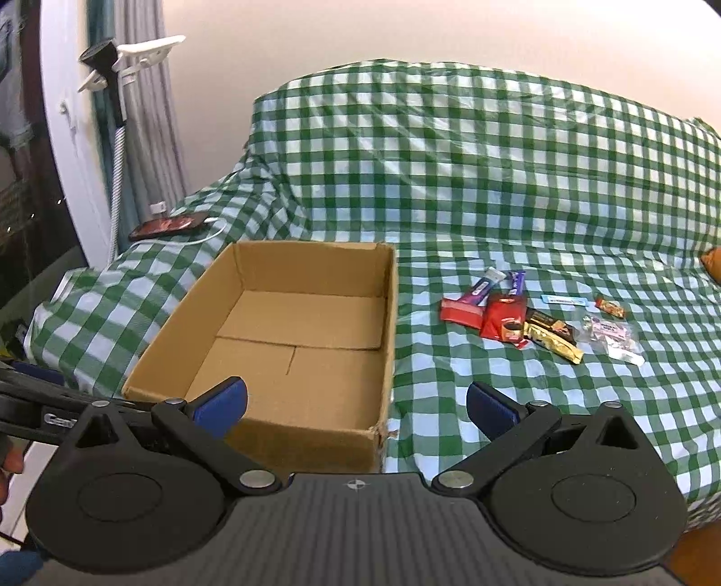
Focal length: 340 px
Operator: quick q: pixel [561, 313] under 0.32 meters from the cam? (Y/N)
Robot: N
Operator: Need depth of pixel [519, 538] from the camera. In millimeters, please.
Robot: Its depth is about 38 millimeters.
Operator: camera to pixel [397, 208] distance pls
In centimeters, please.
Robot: 77.5 centimeters, roughly.
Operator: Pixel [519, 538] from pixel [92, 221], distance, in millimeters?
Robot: Approximately 1322 millimeters.
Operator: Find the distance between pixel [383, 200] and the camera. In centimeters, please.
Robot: 77.4 centimeters.
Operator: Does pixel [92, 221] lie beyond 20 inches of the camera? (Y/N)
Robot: Y
